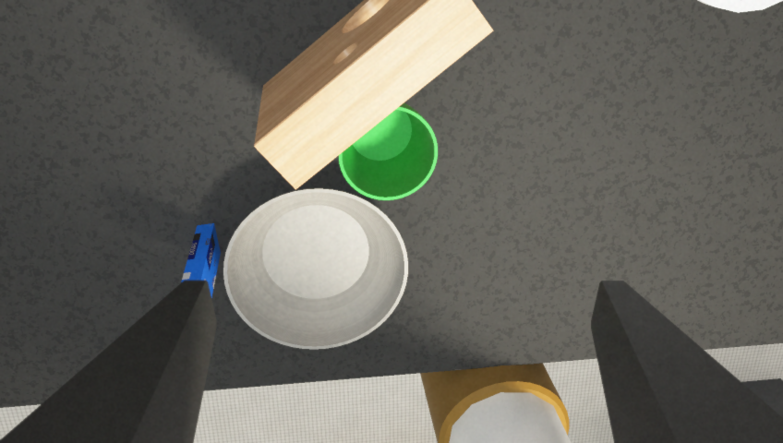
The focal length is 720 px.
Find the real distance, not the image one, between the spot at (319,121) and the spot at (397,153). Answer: ~10.9 centimetres
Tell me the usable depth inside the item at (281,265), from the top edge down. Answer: ~2.4 centimetres
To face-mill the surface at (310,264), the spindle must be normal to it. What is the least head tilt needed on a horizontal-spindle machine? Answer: ~90 degrees
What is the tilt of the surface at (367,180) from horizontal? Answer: ~82 degrees
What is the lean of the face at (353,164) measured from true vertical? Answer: ~11 degrees
